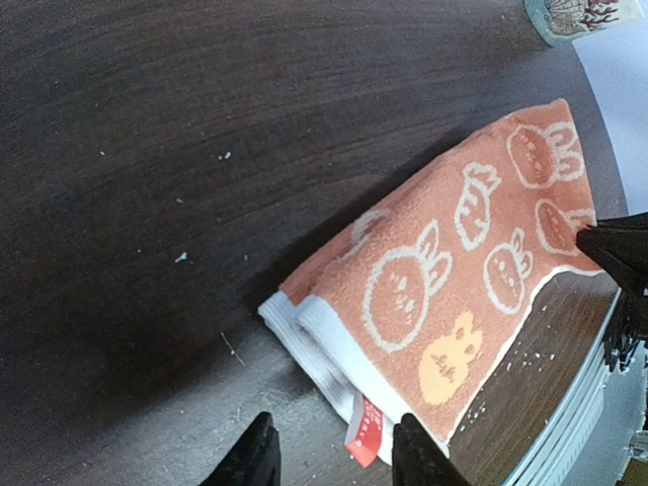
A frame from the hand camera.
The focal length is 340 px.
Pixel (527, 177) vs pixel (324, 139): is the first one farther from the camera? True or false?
True
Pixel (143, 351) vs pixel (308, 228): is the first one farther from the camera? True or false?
False
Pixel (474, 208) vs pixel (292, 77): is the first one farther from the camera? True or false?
True
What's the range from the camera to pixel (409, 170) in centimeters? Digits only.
18.7
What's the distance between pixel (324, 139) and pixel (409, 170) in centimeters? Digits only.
5.4
